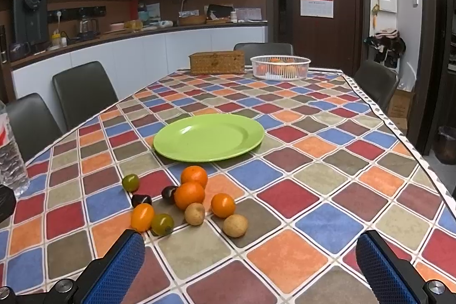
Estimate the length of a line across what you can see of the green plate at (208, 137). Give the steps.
Actual span: about 21.8 cm
Opposite edges: (153, 142), (264, 133)
Span in pixels = sqrt((264 - 153)^2 + (142 - 133)^2) = 111 px
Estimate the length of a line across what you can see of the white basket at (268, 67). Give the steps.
Actual span: about 23.2 cm
Opposite edges: (252, 66), (308, 68)
Span in pixels = sqrt((308 - 252)^2 + (68 - 66)^2) = 56 px
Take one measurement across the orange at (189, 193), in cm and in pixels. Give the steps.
Actual span: about 4.1 cm
Opposite edges: (174, 200), (203, 188)
Span in pixels = sqrt((203 - 174)^2 + (200 - 188)^2) = 31 px
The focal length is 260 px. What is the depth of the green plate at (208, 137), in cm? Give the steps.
Distance = focal length * actual span / span in pixels = 260 * 21.8 / 111 = 51.1 cm
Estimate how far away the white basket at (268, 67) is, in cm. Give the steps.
Distance = focal length * actual span / span in pixels = 260 * 23.2 / 56 = 107.7 cm
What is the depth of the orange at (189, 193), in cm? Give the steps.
Distance = focal length * actual span / span in pixels = 260 * 4.1 / 31 = 34.4 cm
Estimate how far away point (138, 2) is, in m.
2.118
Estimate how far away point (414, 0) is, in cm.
149.7
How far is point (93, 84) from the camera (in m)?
1.143
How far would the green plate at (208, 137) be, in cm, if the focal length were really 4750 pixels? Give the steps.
Distance = focal length * actual span / span in pixels = 4750 * 21.8 / 111 = 932.9 cm
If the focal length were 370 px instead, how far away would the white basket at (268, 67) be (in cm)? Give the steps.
Distance = focal length * actual span / span in pixels = 370 * 23.2 / 56 = 153.3 cm
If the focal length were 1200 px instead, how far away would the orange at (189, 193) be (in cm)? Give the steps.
Distance = focal length * actual span / span in pixels = 1200 * 4.1 / 31 = 158.7 cm
